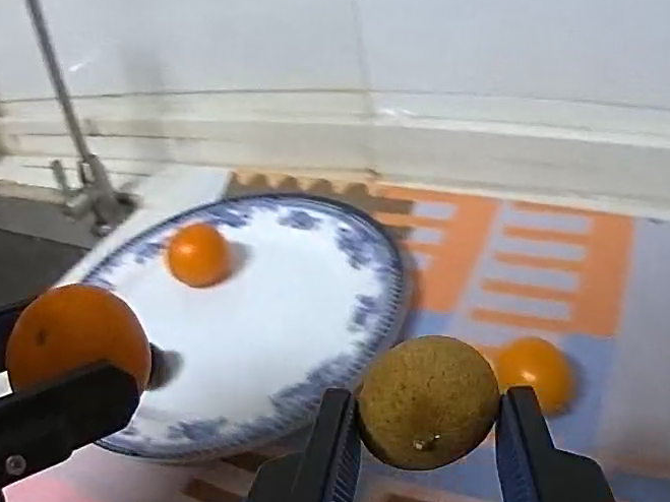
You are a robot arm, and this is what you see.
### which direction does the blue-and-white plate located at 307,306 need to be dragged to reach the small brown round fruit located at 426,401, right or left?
Right

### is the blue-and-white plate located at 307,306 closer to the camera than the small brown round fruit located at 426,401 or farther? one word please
Farther

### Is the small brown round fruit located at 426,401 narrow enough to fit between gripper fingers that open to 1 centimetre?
No

